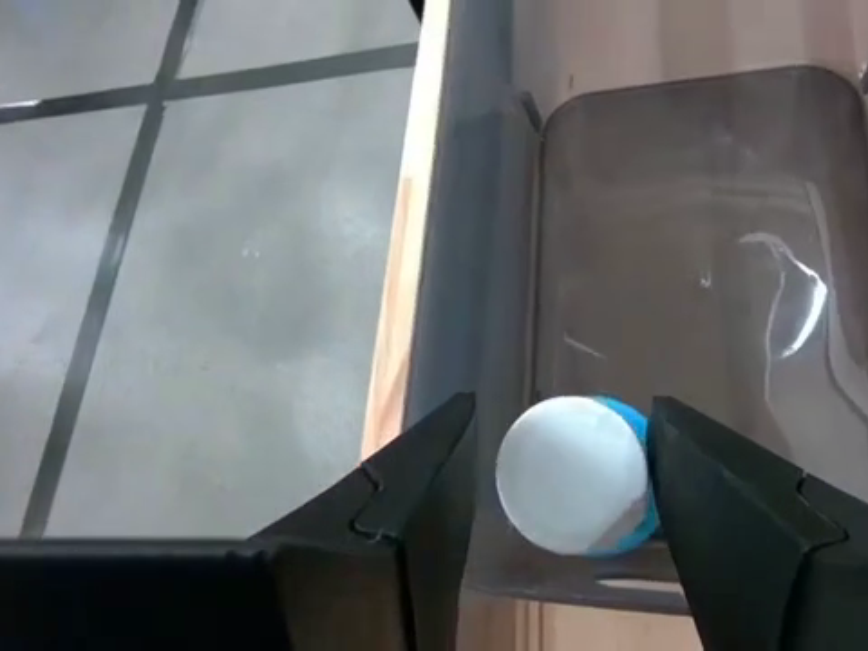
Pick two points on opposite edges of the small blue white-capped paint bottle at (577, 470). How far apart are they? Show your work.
Actual size ≈ 2.8 cm
Endpoints: (577, 396), (577, 556)
Size in the image = 556 - 396 = 160 px
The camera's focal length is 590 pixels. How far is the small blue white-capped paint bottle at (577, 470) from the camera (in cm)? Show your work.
Distance = focal length · actual size / size in the image = 590 · 2.8 / 160 = 10.3 cm
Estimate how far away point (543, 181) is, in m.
0.240
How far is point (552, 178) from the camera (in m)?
0.239
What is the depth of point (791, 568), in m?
0.061
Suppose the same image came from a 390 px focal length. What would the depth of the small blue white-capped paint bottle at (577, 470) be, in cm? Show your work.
Distance = focal length · actual size / size in the image = 390 · 2.8 / 160 = 6.8 cm
